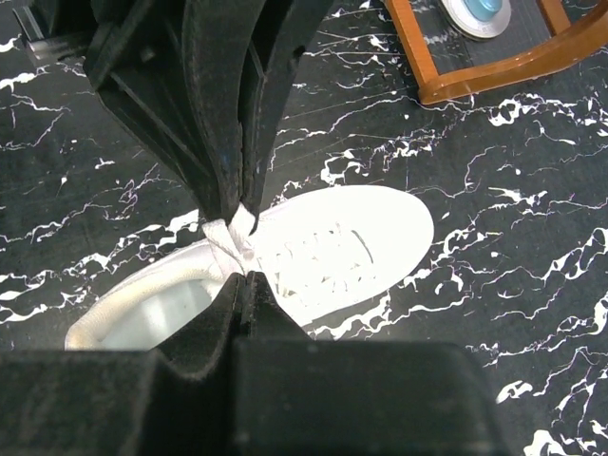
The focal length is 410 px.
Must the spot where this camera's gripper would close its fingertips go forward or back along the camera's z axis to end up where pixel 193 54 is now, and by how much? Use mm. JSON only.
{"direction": "back", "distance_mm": 50}

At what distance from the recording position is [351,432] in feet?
0.096

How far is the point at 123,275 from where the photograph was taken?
320mm

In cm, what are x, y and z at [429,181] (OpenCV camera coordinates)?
(11.8, -4.3, 40.2)

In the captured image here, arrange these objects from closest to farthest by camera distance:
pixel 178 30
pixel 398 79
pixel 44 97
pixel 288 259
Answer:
pixel 178 30, pixel 288 259, pixel 44 97, pixel 398 79

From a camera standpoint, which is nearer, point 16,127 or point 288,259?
point 288,259

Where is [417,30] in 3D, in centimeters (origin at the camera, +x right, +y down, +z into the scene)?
(10.7, -18.8, 40.3)

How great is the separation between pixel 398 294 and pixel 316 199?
0.394 feet

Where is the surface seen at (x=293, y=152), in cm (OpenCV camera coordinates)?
(-1.1, -6.8, 37.4)

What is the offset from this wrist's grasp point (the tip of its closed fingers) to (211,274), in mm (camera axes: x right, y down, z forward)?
(-34, 8, 92)

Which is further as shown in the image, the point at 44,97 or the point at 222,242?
the point at 44,97

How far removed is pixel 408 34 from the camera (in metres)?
0.400

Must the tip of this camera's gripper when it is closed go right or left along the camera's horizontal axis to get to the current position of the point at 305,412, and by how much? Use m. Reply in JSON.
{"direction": "right", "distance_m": 0.021}

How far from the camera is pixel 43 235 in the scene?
0.310 metres

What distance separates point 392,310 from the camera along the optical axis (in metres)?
0.369

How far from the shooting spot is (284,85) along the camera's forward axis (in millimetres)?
137

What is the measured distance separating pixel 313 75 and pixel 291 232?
186mm

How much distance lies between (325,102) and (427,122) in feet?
0.338

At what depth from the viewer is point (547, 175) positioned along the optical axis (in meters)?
0.436

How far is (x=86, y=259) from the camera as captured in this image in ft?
1.034

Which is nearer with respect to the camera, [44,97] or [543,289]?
[44,97]

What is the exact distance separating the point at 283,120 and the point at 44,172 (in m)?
0.209

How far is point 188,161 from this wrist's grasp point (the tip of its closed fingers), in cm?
5.3

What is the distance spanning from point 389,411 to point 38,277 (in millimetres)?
349

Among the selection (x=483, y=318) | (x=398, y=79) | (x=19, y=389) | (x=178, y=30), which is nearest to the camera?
(x=19, y=389)

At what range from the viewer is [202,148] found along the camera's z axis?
145 mm

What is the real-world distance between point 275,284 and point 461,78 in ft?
0.878
